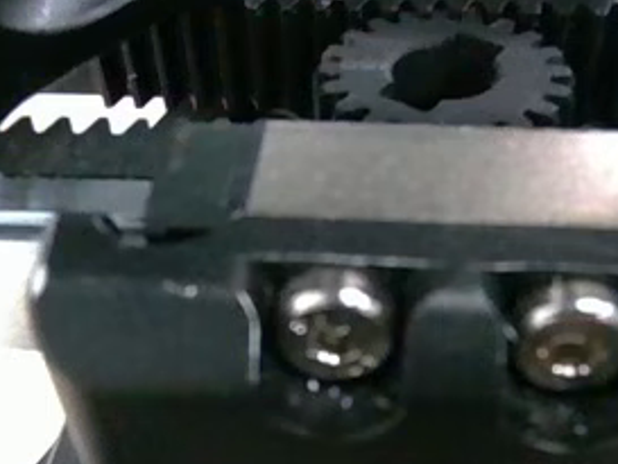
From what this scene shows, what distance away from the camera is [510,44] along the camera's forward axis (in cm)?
5.9

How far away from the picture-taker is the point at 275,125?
46mm

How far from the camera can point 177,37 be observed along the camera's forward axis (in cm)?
6.7

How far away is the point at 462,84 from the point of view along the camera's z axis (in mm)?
61

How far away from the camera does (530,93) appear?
55 mm

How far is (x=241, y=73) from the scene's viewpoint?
7.0 cm

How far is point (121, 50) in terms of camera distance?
0.07 meters
